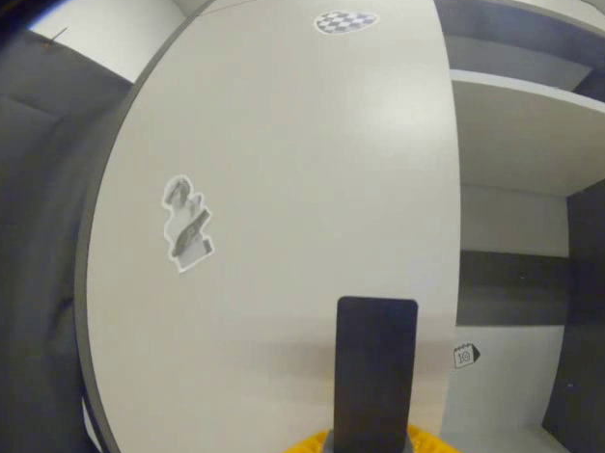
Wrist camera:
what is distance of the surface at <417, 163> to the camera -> 0.167 m
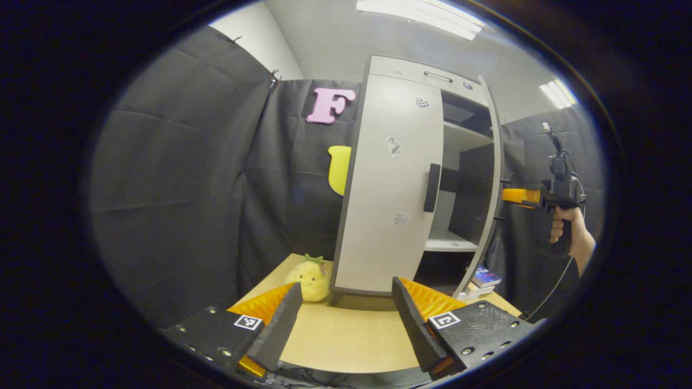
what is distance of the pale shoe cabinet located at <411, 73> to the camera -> 0.435 m
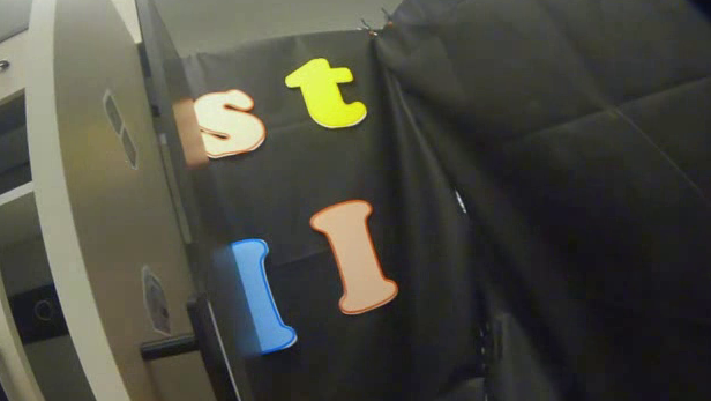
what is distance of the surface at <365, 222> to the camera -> 0.983 m
